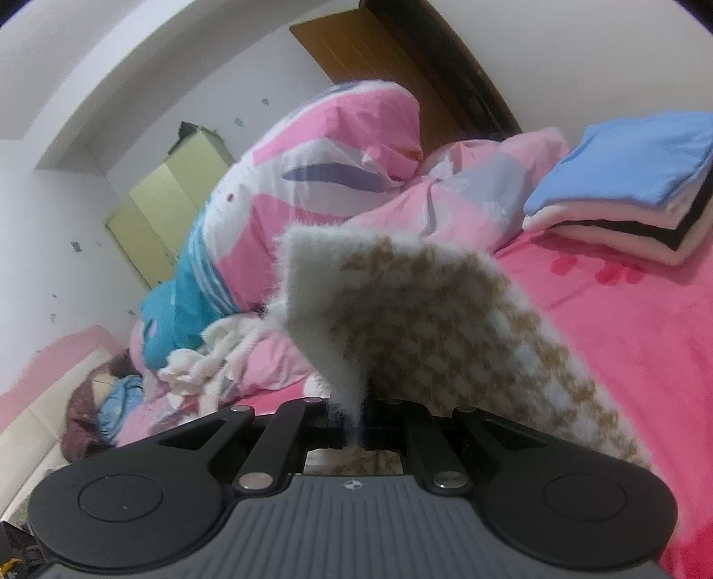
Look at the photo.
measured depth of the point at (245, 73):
200.5 cm
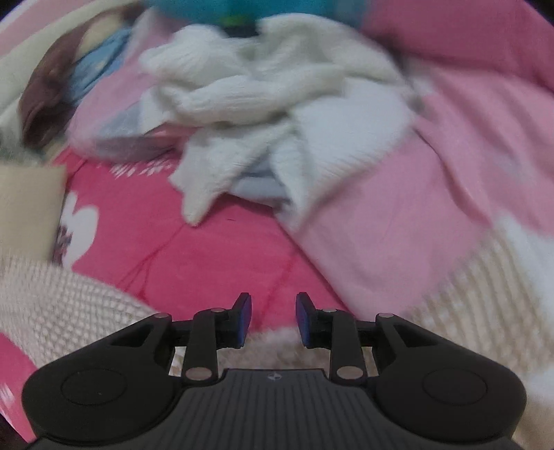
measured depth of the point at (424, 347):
6.3 cm
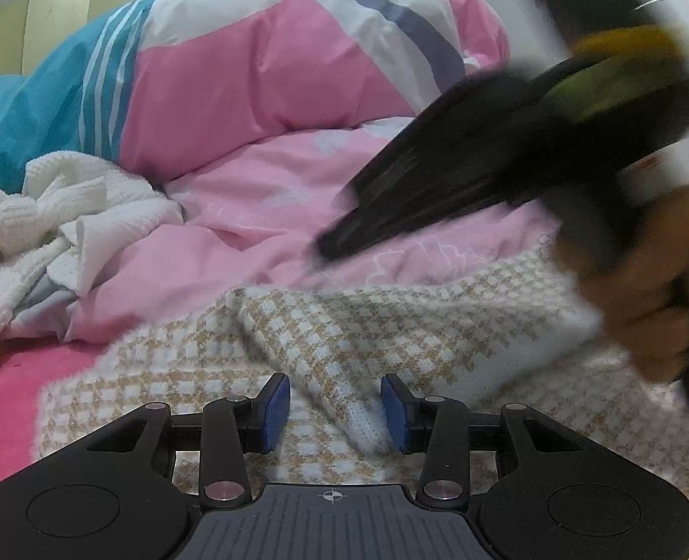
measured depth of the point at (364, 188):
12.0 cm
